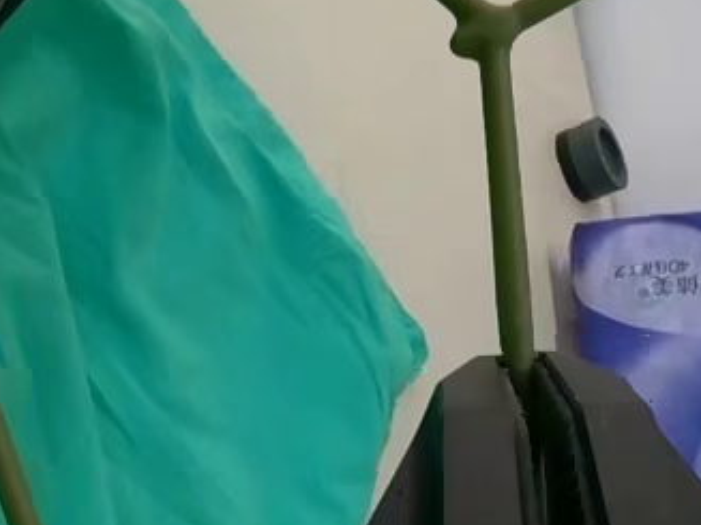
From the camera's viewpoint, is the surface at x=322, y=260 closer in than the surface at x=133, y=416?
nope

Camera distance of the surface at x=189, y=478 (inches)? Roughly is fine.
11 inches

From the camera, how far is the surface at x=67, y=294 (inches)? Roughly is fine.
10 inches

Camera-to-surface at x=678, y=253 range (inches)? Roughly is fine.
22 inches

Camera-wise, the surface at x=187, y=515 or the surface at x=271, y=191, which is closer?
the surface at x=187, y=515

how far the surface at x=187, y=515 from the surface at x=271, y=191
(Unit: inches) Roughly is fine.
5 inches

